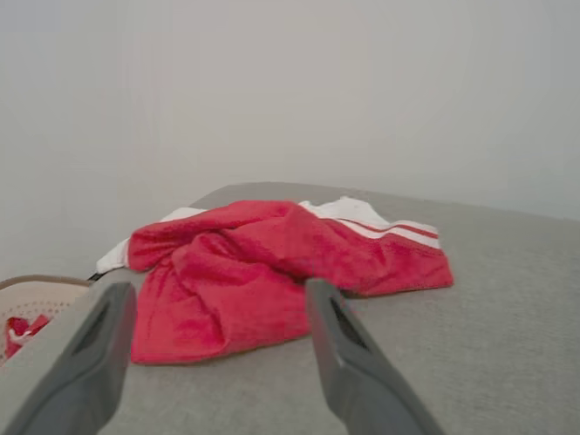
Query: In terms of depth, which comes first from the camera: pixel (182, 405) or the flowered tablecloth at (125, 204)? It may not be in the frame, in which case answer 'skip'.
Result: skip
Query: Give me the range from the camera to the garment at (237, 261). Measure in centimetres. Just the number. It may not be in the frame, in which case answer 'skip'.
Result: 32.2
Query: Now find how far pixel (406, 408) is from pixel (485, 290). Measure in centimetres. Just the number.
Result: 31.1
Query: What's the z-distance of pixel (391, 227) from the camera in centimetres? Just the number.
Result: 35.8
